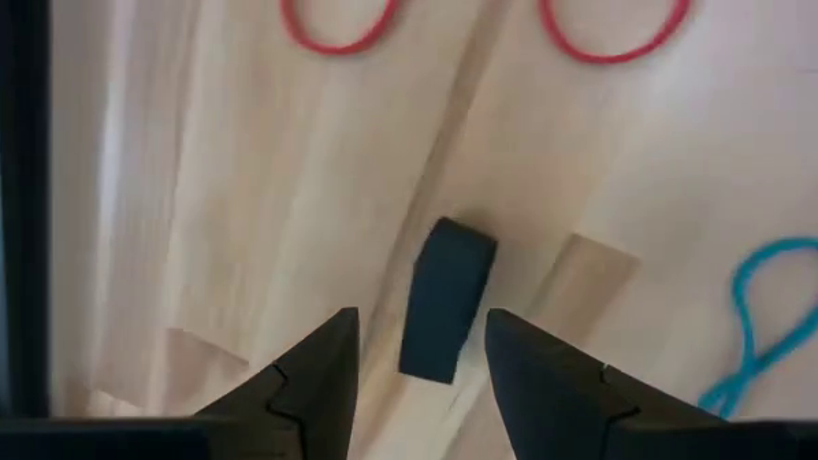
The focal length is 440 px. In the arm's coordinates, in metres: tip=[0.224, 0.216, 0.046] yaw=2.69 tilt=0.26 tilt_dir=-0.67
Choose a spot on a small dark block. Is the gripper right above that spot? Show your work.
Small dark block: at (447, 297)
Where the gripper would land: (440, 289)
Gap right in the picture ≈ 0.003 m
Gap up in the picture ≈ -0.003 m
Picture right, in the arm's axes = (cos(yaw), sin(yaw)) = (cos(2.69), sin(2.69)) = (-0.900, 0.436)
Picture up, in the arm's axes = (-sin(yaw), cos(yaw)) = (-0.436, -0.900)
Move = gap right × picture right + gap up × picture up = 0.003 × (-0.900, 0.436) + (-0.003) × (-0.436, -0.900) = (-0.001, 0.004) m
Goal = tip + move = (0.224, 0.216) + (-0.001, 0.004) = (0.223, 0.220) m
Length of the move = √((-0.001)² + 0.004²) = 0.004 m
Lined up (within 0.02 m)? 0.004 < 0.02, so yes
